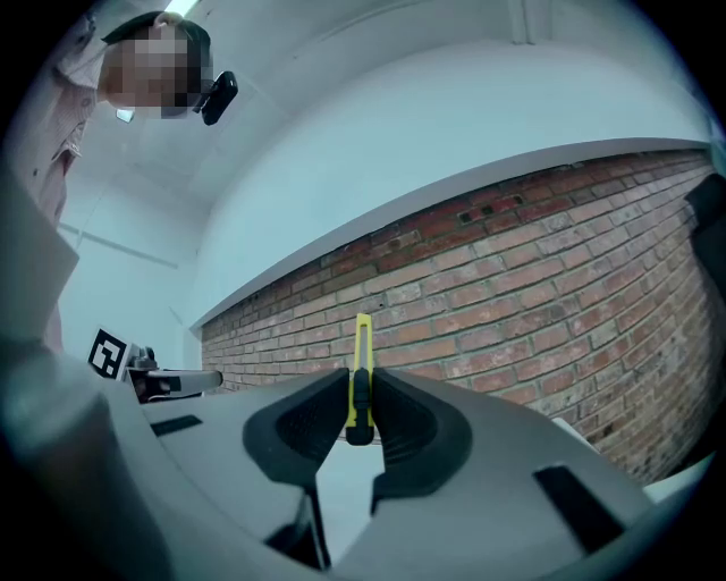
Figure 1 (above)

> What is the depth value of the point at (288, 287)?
763 mm, roughly.
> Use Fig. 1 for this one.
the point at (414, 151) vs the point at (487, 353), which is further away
The point at (414, 151) sits farther back.
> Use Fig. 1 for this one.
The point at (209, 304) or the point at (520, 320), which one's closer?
Looks like the point at (520, 320).
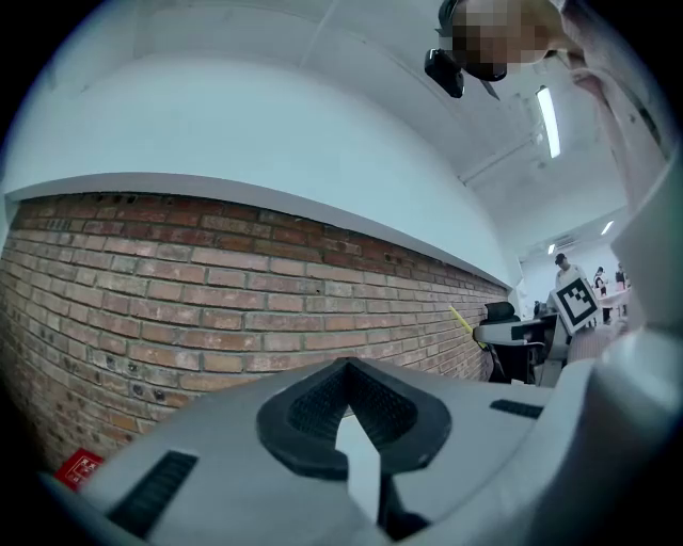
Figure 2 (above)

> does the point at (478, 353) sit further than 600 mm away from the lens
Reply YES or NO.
YES
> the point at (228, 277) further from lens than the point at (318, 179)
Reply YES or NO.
NO
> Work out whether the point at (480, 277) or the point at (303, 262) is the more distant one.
The point at (480, 277) lies farther out.
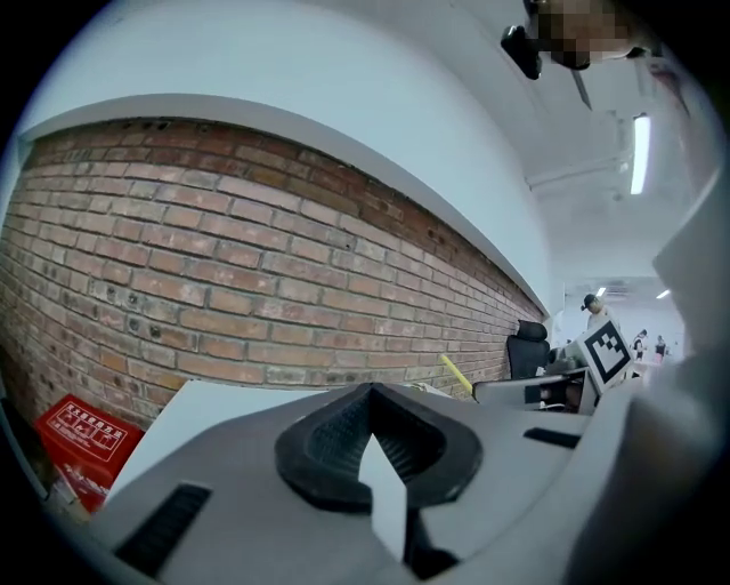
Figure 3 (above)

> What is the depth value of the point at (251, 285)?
Looks like 379 mm.
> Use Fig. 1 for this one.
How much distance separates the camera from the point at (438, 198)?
It's 446 mm away.
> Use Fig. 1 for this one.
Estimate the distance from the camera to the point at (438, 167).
I'd estimate 391 mm.
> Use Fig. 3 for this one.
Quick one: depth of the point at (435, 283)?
The camera is 690 mm from the point at (435, 283).
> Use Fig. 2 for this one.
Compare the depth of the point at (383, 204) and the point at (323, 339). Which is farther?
Probably the point at (383, 204).
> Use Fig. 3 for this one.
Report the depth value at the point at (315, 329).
That's 457 mm.
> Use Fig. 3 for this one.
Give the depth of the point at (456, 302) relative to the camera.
Depth: 762 mm.
